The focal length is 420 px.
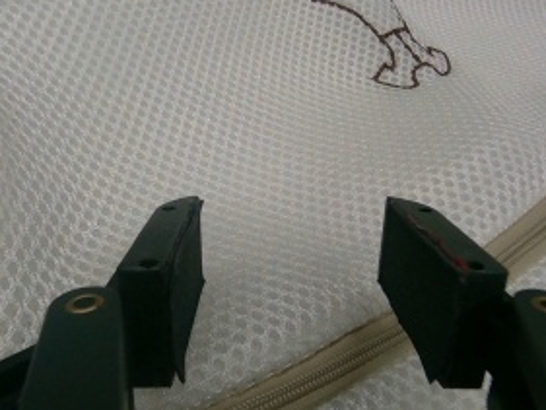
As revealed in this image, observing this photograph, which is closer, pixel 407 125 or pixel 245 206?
pixel 245 206

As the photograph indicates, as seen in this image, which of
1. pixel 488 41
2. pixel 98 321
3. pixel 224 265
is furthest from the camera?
pixel 488 41

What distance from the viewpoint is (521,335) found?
2.54 inches

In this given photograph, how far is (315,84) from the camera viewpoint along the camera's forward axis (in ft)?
0.599

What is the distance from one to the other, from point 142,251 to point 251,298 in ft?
0.125

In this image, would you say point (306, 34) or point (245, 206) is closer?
point (245, 206)

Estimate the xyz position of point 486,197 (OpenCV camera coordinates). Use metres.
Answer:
(0.072, -0.003, 0.145)

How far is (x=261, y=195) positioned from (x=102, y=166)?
0.179ft

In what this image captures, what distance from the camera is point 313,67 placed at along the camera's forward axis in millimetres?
186

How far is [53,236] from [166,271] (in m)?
0.055

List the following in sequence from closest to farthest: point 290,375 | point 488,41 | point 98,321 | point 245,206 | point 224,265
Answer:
point 98,321 < point 290,375 < point 224,265 < point 245,206 < point 488,41

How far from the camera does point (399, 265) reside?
0.093m

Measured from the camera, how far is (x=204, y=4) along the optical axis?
7.06 inches

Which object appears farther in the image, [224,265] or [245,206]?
[245,206]

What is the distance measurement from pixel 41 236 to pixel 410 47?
0.176m

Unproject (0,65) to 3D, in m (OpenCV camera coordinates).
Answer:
(-0.091, -0.047, 0.136)

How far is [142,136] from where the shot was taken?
6.02 inches

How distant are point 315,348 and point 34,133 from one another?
0.108 meters

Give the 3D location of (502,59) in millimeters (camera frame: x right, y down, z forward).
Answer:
(114, -73, 215)

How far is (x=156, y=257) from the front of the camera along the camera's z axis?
0.075m

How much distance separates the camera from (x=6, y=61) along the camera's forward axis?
13.8 cm

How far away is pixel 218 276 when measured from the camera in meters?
0.113

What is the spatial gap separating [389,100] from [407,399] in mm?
127
